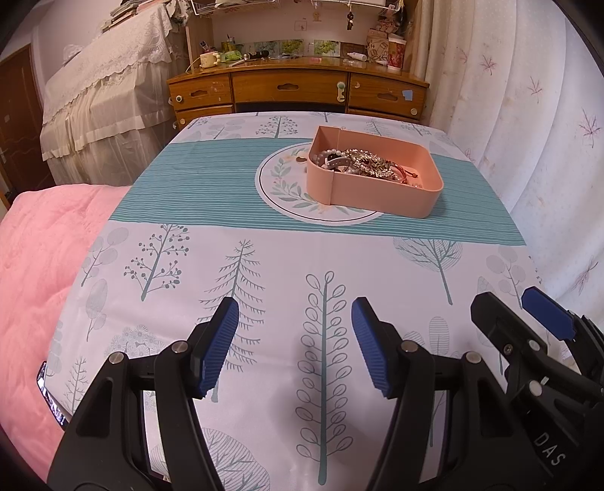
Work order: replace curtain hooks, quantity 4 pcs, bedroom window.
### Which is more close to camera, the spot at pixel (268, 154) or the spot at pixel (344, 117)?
the spot at pixel (268, 154)

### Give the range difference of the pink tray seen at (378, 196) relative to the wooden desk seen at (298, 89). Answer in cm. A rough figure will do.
-57 cm

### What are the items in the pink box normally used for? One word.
Adornment

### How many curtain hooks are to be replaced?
The work order calls for 4 pcs of curtain hooks.

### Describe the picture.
A robot gripper with blue-padded fingers faces a table with a plant-patterned cloth and a pink box of jewelry, with a wooden desk behind it, pink bedding on the left and a white curtain on the right.

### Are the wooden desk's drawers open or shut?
They are shut.

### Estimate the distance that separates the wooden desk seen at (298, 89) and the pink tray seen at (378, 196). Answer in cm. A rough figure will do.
81 cm

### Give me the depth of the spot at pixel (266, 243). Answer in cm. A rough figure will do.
24 cm

